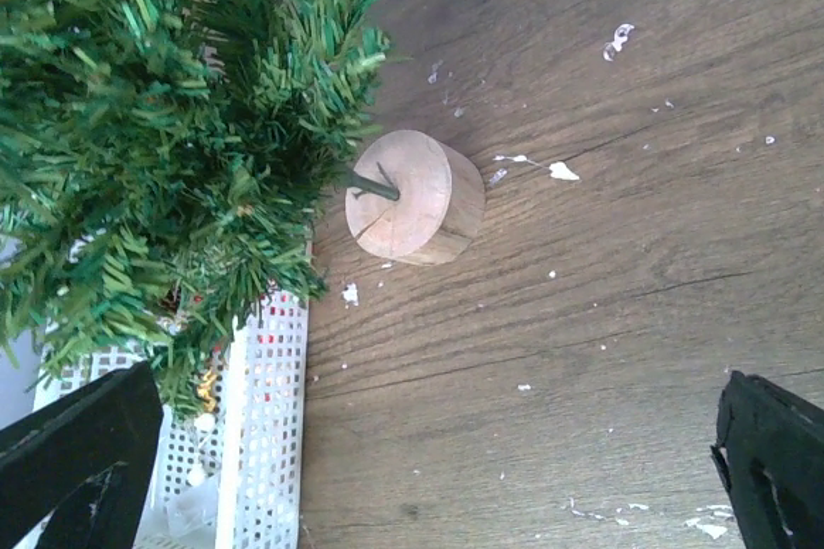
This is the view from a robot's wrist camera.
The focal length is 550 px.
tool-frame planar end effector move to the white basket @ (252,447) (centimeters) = left: 14.2; down: 24.0
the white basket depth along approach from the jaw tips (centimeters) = 20.2
